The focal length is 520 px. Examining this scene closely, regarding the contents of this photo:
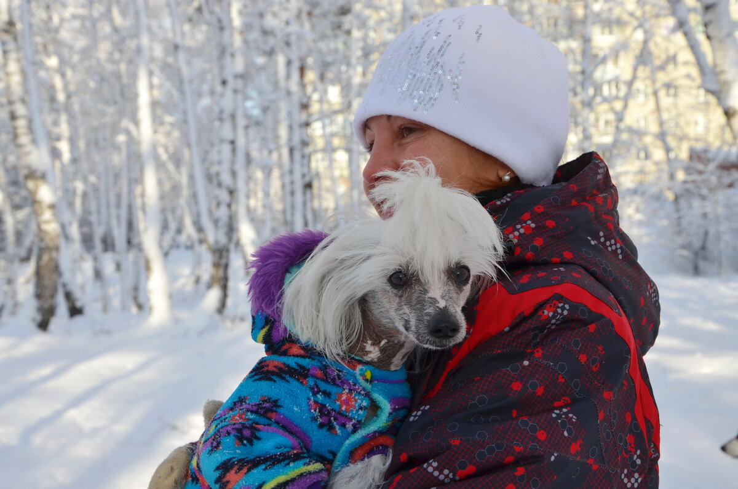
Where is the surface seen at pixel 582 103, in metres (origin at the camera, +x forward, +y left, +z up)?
(12.31, -5.03, 3.32)

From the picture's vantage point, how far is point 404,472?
101cm

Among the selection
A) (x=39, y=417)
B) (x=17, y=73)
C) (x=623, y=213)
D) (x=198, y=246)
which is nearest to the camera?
(x=39, y=417)

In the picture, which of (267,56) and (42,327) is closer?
(42,327)

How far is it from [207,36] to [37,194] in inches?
416

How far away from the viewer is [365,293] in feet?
4.34

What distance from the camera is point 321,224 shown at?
1435 millimetres

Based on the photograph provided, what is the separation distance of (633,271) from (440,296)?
0.50 metres

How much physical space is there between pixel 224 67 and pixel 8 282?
32.5 feet

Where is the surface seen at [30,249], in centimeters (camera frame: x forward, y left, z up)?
(2344, 1517, -22)

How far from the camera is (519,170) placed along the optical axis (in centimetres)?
150

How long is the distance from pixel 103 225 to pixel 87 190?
114 inches

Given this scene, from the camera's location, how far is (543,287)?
3.60 ft

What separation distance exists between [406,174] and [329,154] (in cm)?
1325

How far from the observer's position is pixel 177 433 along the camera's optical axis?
423cm

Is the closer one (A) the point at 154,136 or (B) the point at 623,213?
(A) the point at 154,136

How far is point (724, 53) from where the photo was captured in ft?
13.2

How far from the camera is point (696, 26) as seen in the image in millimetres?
9805

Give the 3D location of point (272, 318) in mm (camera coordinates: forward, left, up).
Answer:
(1344, 247, -190)

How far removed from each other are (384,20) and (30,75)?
9.84 metres

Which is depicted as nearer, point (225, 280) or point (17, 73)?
point (17, 73)

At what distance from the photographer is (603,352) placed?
1.04 metres

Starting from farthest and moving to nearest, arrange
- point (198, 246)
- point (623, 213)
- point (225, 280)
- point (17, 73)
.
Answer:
point (198, 246), point (623, 213), point (225, 280), point (17, 73)
